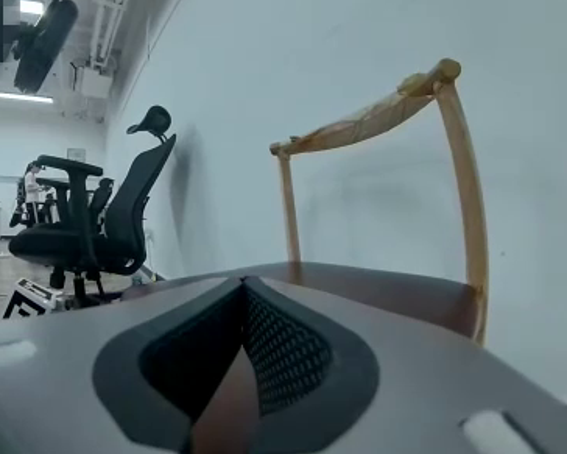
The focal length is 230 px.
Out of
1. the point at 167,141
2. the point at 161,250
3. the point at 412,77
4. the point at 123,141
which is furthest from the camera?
the point at 123,141

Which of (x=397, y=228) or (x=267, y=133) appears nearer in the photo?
(x=397, y=228)

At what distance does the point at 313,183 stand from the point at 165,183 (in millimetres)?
1211

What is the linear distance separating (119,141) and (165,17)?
7.394 feet

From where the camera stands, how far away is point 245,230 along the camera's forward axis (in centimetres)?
86.0

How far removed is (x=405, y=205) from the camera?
0.469 m

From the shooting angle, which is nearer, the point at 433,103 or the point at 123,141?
the point at 433,103

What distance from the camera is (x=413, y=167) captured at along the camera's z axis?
0.444 metres

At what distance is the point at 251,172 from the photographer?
31.53 inches

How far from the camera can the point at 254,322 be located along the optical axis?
10.7 cm

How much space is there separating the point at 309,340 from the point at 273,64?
0.809 m

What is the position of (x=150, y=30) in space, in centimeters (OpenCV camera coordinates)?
(-140.4, -205.5, 169.2)

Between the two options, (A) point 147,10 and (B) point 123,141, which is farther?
(B) point 123,141

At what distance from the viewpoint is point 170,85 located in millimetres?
1321

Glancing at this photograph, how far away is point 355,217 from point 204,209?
743 millimetres

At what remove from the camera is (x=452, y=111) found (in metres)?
0.226

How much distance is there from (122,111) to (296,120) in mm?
3524

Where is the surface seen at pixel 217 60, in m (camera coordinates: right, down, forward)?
(-0.296, -0.770, 0.886)

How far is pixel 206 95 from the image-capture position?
38.46 inches

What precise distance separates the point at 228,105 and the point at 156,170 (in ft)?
1.550

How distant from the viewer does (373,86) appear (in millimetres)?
463

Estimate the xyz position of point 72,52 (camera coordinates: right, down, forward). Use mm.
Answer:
(-3468, -2702, 2220)

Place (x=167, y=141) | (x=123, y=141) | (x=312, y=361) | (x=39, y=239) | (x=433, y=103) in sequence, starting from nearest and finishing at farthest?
(x=312, y=361) < (x=433, y=103) < (x=39, y=239) < (x=167, y=141) < (x=123, y=141)
